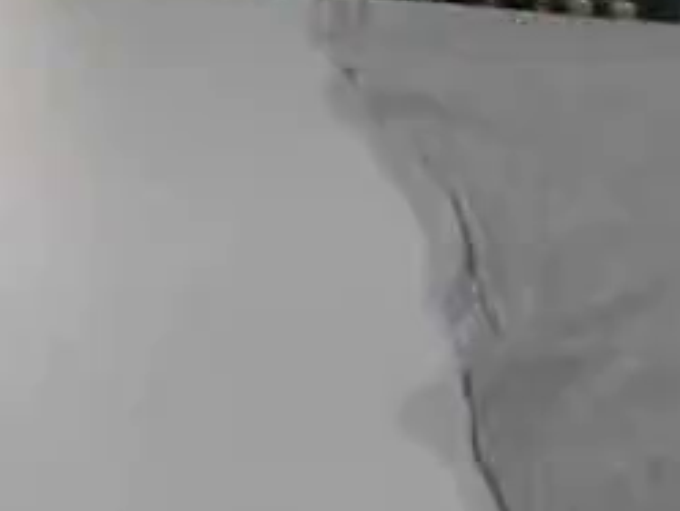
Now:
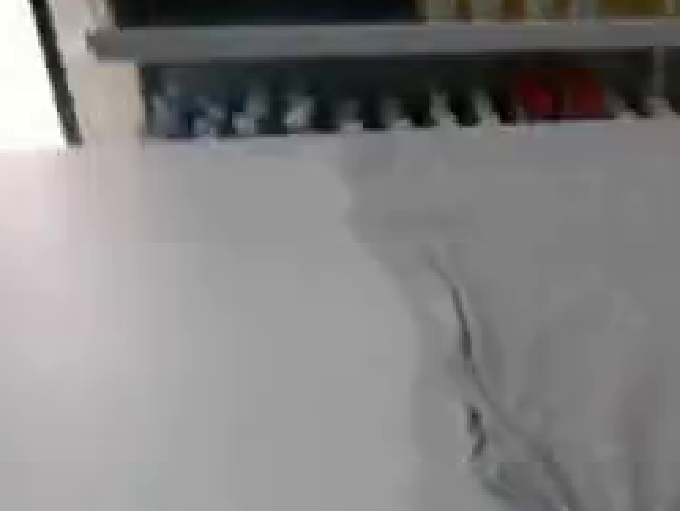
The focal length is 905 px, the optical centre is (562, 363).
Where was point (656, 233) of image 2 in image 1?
[641, 157]
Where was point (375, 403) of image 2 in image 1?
[342, 323]
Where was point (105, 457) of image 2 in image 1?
[31, 358]
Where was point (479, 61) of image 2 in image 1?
out of view
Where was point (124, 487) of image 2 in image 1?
[56, 398]
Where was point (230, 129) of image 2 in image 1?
out of view
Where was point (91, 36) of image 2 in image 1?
out of view
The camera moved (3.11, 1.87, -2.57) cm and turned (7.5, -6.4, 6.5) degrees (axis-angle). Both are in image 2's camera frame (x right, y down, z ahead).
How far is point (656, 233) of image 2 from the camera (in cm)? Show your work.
Same point in image 1: (641, 157)
Lens distortion: small
Without the rotation = (641, 157) rotated by (-7.5, 6.4, -6.5) degrees = (724, 263)
Disparity in x = 724 − 656 = 68 px
Pixels from centre = 724 − 562 = 162 px
Depth = (focal length × move right − pixels from centre × move ahead) ÷ disparity = (905 × 3.11 − 162 × (-2.57)) ÷ 68 = (2814.55 − (-416.34)) ÷ 68 = 3230.89 ÷ 68 = 47.5 cm
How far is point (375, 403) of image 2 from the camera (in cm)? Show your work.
Same point in image 1: (342, 323)
Lens distortion: small
Without the rotation = (342, 323) rotated by (-7.5, 6.4, -6.5) degrees = (449, 460)
Disparity in x = 449 − 375 = 74 px
Pixels from centre = 449 − 562 = -113 px
Depth = (focal length × move right − pixels from centre × move ahead) ÷ disparity = (905 × 3.11 − (-113) × (-2.57)) ÷ 74 = (2814.55 − 290.41) ÷ 74 = 2524.14 ÷ 74 = 34.1 cm
